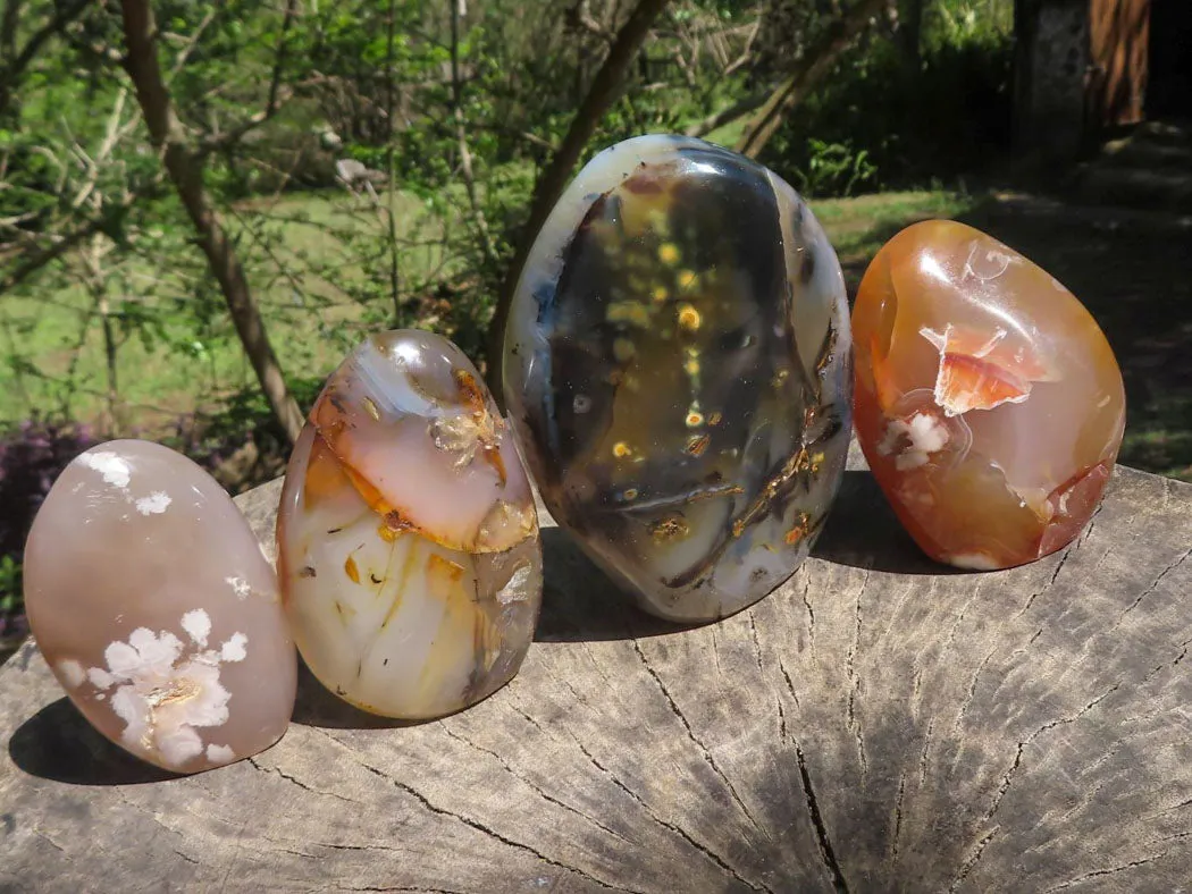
Who's farther from the camera here, the orange carnelian agate stone at [981, 397] or the pink flower agate stone at [159, 608]?
Options: the pink flower agate stone | the orange carnelian agate stone
Answer: the orange carnelian agate stone
Please work out how wide the orange carnelian agate stone at [981, 397] is.
Options: 28 millimeters | 14 millimeters | 123 millimeters | 59 millimeters
Answer: 59 millimeters
How broad is the pink flower agate stone at [159, 608]?
Options: 13 millimeters | 46 millimeters | 24 millimeters | 86 millimeters
Answer: 46 millimeters
